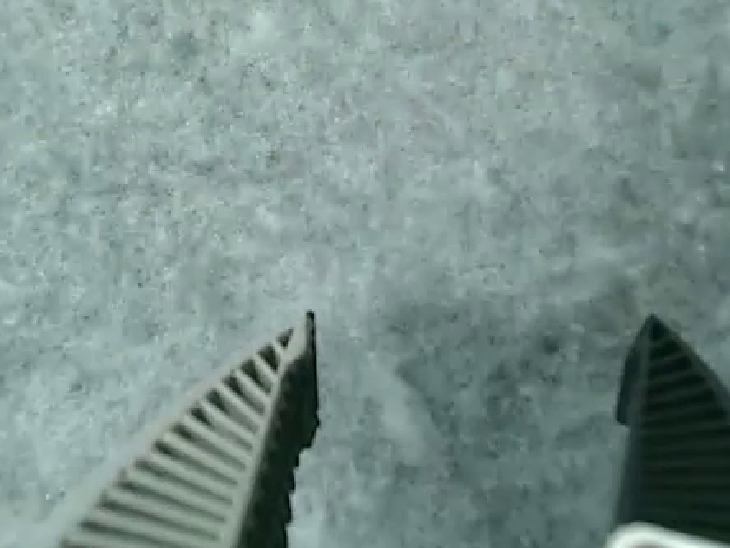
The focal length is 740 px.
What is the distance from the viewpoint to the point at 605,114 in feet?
0.465

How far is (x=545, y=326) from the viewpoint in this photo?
5.47 inches

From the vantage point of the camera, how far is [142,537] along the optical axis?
0.281 feet

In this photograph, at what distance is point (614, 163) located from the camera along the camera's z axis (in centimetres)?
14.0

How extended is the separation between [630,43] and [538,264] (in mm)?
48

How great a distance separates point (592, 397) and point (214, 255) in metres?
0.078

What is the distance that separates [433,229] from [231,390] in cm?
5.4

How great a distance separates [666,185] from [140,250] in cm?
10.5

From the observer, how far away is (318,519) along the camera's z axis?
14.2cm

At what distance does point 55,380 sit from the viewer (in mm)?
154

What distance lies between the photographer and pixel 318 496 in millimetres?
142

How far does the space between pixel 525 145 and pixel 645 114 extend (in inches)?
0.93

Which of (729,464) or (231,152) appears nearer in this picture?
(729,464)

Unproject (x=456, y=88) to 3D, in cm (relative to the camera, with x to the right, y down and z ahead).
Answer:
(1.8, -3.8, 14.8)

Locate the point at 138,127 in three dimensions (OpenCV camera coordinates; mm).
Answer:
(-48, -31, 158)

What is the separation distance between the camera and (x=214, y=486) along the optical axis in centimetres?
9.2

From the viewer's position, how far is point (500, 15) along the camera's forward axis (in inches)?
5.82

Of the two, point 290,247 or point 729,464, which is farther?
point 290,247

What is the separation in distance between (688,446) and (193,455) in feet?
0.208

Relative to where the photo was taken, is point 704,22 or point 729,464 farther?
point 704,22

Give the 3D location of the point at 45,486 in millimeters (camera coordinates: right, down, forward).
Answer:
(-63, 41, 151)
